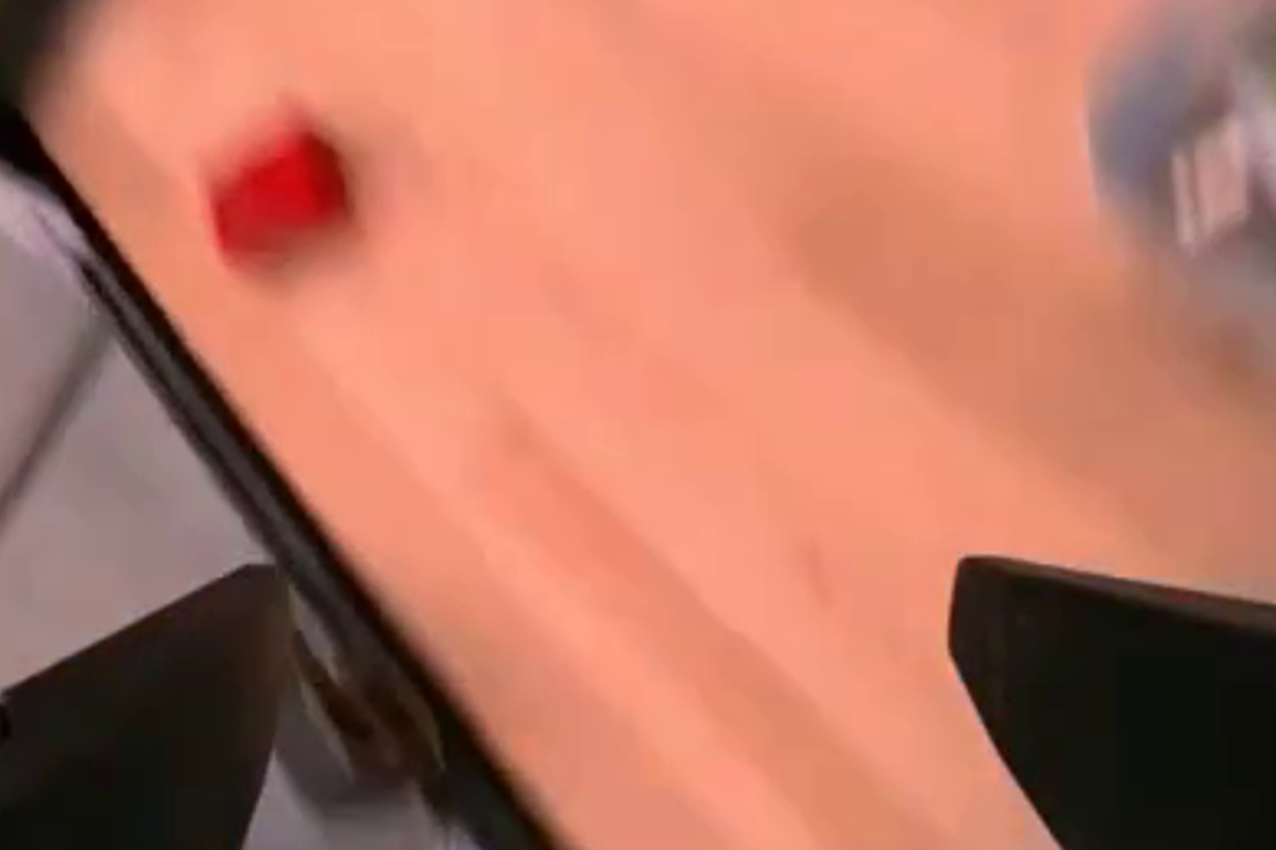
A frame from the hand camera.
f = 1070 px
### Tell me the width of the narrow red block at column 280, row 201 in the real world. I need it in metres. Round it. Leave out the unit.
0.04

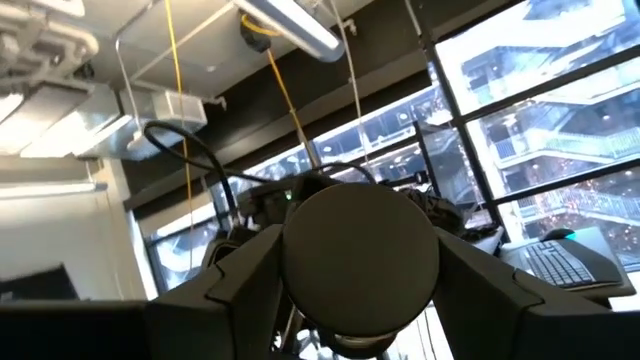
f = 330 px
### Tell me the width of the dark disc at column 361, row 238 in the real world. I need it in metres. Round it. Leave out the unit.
0.04

